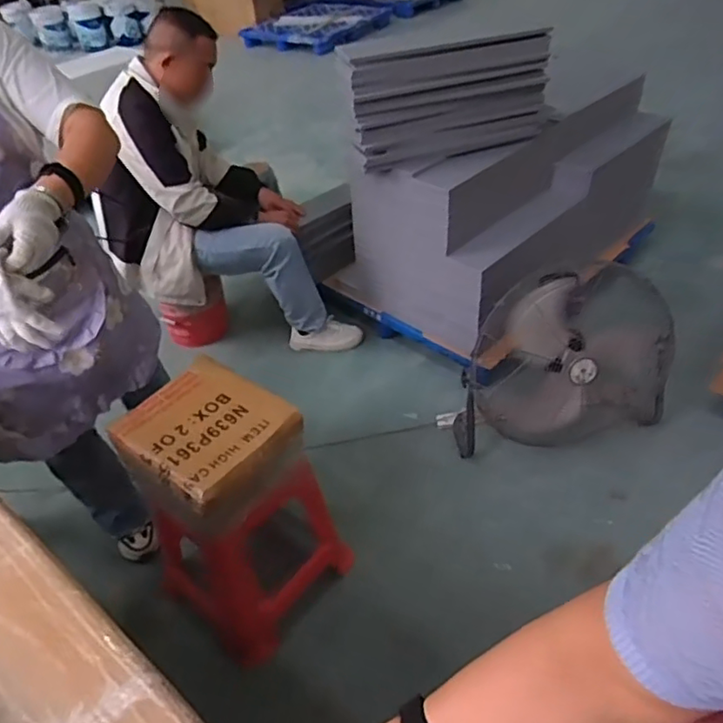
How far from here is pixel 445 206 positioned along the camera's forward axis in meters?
1.75

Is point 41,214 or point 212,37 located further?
point 212,37

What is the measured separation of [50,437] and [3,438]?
9.0cm

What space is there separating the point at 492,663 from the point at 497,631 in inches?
40.73

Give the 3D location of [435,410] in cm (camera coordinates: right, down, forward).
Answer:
(25.0, 16.5, 199.8)

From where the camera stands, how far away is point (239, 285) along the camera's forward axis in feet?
8.21

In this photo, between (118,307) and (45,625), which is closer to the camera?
(45,625)

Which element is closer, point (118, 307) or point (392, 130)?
point (118, 307)

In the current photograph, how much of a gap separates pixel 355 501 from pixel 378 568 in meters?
0.21

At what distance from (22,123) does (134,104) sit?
2.441ft

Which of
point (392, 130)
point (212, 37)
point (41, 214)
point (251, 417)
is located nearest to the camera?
point (41, 214)

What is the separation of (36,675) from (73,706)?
58 millimetres

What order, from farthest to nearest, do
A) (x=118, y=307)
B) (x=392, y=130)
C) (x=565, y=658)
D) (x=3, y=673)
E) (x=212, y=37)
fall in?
1. (x=212, y=37)
2. (x=392, y=130)
3. (x=118, y=307)
4. (x=3, y=673)
5. (x=565, y=658)

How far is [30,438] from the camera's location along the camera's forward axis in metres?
1.26

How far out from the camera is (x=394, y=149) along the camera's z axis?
5.705 feet

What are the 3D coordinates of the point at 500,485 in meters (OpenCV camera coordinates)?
(0.406, 0.360, 1.722)

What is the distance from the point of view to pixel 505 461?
1.78 m

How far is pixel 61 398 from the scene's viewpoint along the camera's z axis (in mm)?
1259

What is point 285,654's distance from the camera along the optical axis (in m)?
1.19

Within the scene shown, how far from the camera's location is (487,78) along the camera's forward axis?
5.589 ft

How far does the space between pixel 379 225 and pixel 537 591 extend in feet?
4.06

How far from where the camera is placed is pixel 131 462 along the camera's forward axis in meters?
1.18

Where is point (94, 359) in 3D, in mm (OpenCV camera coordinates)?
(-578, -3, 1282)
